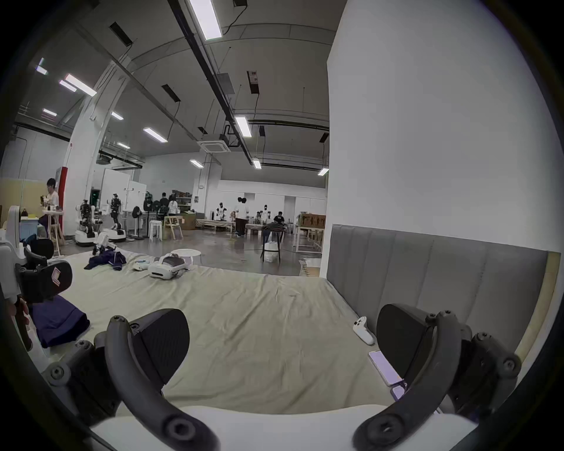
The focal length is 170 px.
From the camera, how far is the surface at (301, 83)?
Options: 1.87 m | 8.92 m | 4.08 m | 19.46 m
4.08 m
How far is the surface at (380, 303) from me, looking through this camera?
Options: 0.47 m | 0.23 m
0.47 m
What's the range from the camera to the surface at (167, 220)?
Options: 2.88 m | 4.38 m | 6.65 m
4.38 m
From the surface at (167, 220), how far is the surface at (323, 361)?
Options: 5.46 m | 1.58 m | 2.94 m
5.46 m
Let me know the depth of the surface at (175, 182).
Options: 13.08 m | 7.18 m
7.18 m
